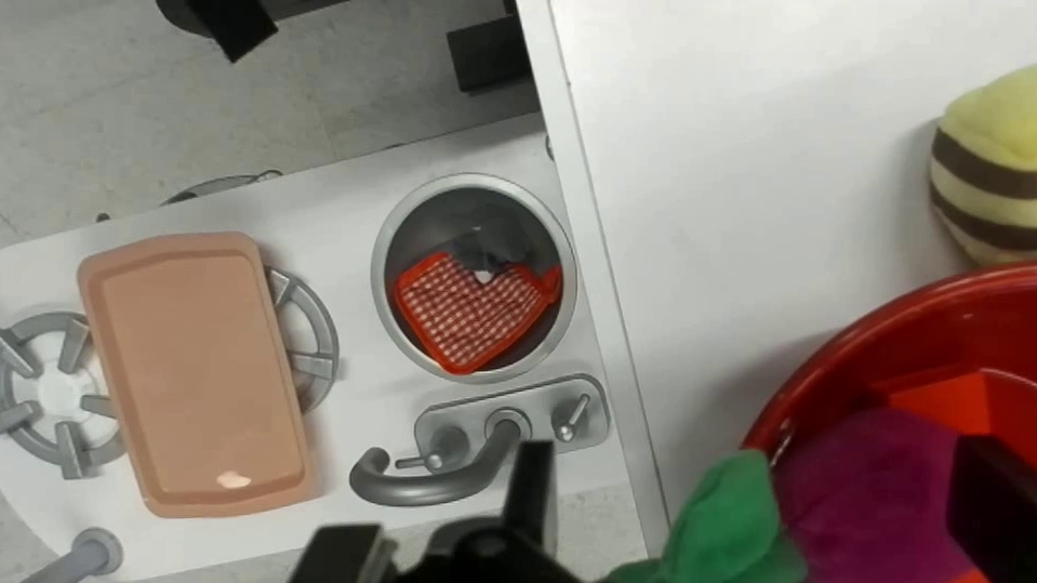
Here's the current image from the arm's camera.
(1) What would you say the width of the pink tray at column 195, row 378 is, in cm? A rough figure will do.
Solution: about 15 centimeters
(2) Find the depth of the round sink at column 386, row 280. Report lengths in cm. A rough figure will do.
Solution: about 62 centimeters
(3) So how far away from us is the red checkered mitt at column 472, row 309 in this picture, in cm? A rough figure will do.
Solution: about 63 centimeters
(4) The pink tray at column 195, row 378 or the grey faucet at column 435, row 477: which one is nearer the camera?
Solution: the grey faucet
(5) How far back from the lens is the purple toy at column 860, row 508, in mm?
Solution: about 182 millimeters
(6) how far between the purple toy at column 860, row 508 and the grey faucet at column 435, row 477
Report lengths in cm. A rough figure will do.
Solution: about 36 centimeters
